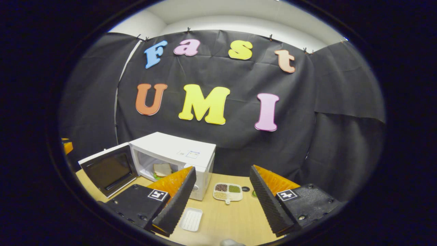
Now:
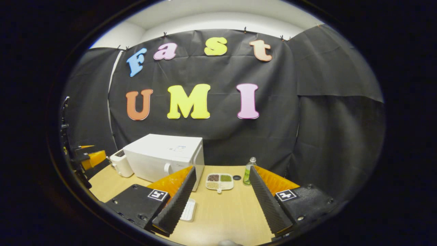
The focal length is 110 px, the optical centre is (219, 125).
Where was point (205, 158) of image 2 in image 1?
[214, 166]
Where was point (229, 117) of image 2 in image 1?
[246, 126]
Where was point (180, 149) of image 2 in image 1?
[193, 156]
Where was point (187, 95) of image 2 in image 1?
[204, 97]
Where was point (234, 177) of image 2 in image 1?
[242, 188]
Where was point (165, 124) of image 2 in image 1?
[175, 124]
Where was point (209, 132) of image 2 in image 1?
[222, 139]
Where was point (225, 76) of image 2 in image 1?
[247, 82]
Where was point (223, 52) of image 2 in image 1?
[248, 56]
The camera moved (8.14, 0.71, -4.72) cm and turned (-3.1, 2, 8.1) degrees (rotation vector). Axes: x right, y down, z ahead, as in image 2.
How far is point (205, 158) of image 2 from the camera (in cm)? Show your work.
Same point in image 1: (214, 166)
Lens distortion: too large to triangulate
Estimated depth ≈ 88.0 cm
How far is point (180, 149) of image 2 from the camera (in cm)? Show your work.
Same point in image 1: (193, 156)
Lens distortion: too large to triangulate
Estimated depth ≈ 50.1 cm
